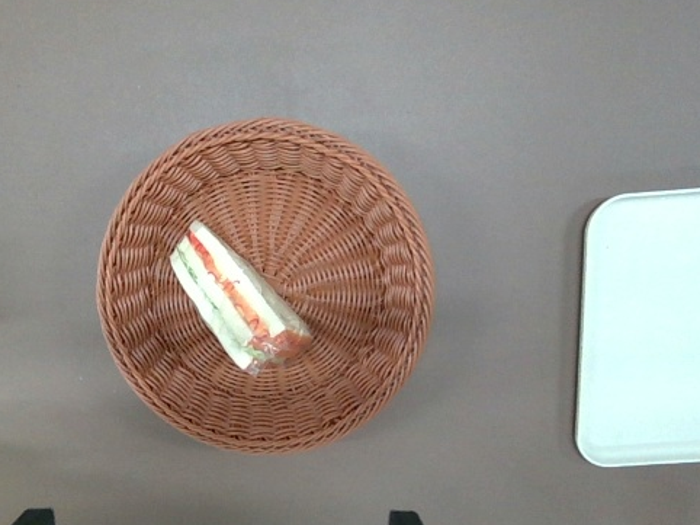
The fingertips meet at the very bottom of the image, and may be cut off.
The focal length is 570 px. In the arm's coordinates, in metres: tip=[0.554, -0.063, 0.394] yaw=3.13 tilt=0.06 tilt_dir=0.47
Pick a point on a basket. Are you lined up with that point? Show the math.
Basket: at (140, 213)
Spot straight below the gripper: (269, 339)
Gap right in the picture ~ -0.113 m
Gap up in the picture ~ 0.096 m
Picture right, in the arm's axes = (cos(yaw), sin(yaw)) = (cos(3.13), sin(3.13)) = (-1.000, 0.012)
Picture up, in the arm's axes = (-sin(yaw), cos(yaw)) = (-0.012, -1.000)
Move = gap right * picture right + gap up * picture up = -0.113 * (-1.000, 0.012) + 0.096 * (-0.012, -1.000) = (0.112, -0.097) m
Goal = tip + move = (0.554, -0.063) + (0.112, -0.097) = (0.666, -0.160) m
Length of the move = sqrt(0.112**2 + (-0.097)**2) = 0.148 m
Lined up (within 0.02 m)? 0.148 >= 0.02, so no
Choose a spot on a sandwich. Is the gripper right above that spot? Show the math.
Sandwich: at (237, 298)
Spot straight below the gripper: (269, 339)
Gap right in the picture ~ -0.025 m
Gap up in the picture ~ 0.027 m
Picture right, in the arm's axes = (cos(yaw), sin(yaw)) = (cos(3.13), sin(3.13)) = (-1.000, 0.012)
Picture up, in the arm's axes = (-sin(yaw), cos(yaw)) = (-0.012, -1.000)
Move = gap right * picture right + gap up * picture up = -0.025 * (-1.000, 0.012) + 0.027 * (-0.012, -1.000) = (0.025, -0.027) m
Goal = tip + move = (0.554, -0.063) + (0.025, -0.027) = (0.579, -0.090) m
Length of the move = sqrt(0.025**2 + (-0.027)**2) = 0.037 m
Lined up (within 0.02 m)? 0.037 >= 0.02, so no
